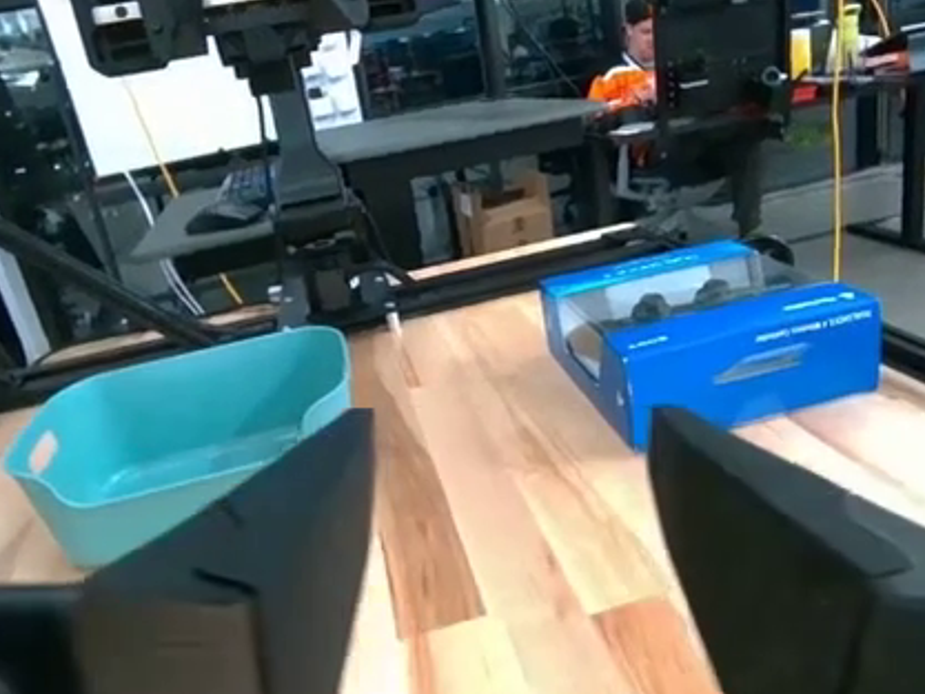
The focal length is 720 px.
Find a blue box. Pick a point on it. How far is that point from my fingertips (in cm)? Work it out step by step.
Where the fingertips would meet: at (521, 429), depth ≈ 10.9 cm
Blue box: at (697, 329), depth ≈ 44.1 cm
Forward = object depth − fingertip depth = 44.1 − 10.9 = 33.2 cm
Right of the fingertips ≈ 14.1 cm
Down from the fingertips ≈ -0.5 cm
Straight-line distance = √(forward² + right² + down²) = √(33.2² + 14.1² + (-0.5)²) = 36.1 cm
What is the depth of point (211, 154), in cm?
300.8
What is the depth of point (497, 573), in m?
0.362
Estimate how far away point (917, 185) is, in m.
2.921
